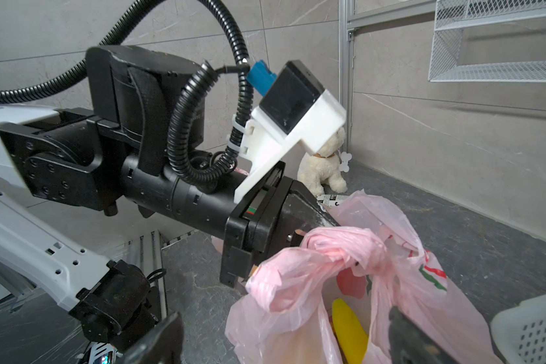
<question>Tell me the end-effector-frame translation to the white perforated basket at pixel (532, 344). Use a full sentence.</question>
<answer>Using the gripper's own axes, the move from the fingertips to the white perforated basket at pixel (532, 344) is 28.7cm to the right, 17.5cm down and 9.9cm forward.</answer>
